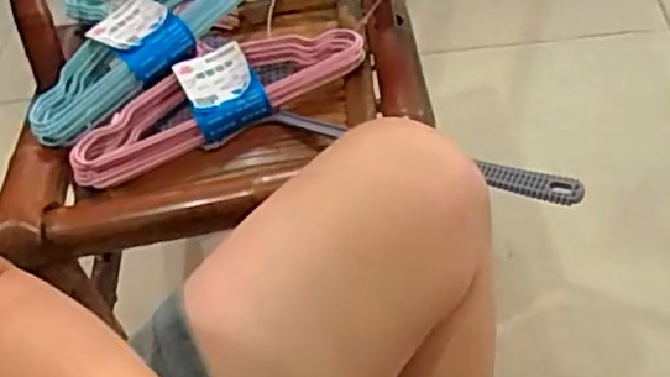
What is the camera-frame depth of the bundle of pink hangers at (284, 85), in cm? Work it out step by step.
Edges: (70, 172), (359, 33)
Real size parallel to the image plane ≈ 31.6 cm
Size in the image = √((359 - 70)² + (172 - 33)²) = 321 px
Focal length ≈ 710 px
Depth = focal length × real size / size in the image = 710 × 31.6 / 321 = 69.9 cm
